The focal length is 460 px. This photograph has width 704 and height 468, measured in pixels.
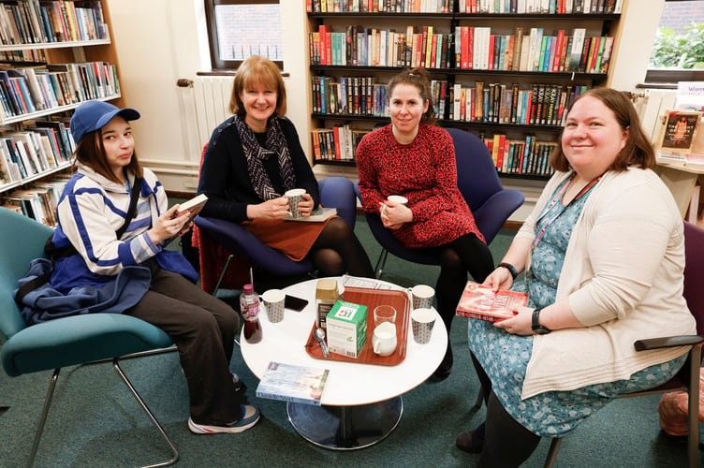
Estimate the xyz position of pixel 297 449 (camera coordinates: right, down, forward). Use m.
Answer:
(-0.20, 0.80, 1.72)

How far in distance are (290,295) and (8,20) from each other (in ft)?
7.85

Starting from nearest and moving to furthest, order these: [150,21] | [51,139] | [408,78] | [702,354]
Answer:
[702,354]
[408,78]
[51,139]
[150,21]

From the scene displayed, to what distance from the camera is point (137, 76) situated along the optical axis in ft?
12.6

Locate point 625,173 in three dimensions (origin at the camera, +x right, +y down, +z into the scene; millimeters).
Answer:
(790, -174, 1333)

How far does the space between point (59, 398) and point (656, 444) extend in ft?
7.89

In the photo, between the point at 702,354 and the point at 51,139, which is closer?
the point at 702,354

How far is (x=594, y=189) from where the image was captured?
1.38 metres

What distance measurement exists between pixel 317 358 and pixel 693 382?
1130 mm

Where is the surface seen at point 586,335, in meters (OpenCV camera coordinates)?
(0.67, 0.29, 1.32)

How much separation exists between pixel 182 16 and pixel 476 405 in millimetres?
3441

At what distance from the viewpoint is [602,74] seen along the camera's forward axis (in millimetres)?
2996

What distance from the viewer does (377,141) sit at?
233 cm

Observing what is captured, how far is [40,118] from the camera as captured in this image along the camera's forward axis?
3.13m

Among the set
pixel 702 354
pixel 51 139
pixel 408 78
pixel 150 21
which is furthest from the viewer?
pixel 150 21

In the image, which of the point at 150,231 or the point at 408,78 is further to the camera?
the point at 408,78

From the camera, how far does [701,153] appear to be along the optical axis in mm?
2777

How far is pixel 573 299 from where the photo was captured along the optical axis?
1.32 metres

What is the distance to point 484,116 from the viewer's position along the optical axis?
3.29 meters

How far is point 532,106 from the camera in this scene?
10.5 ft

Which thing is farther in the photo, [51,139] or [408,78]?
[51,139]

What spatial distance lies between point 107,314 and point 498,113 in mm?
2774

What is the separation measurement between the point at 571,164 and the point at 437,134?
917 mm
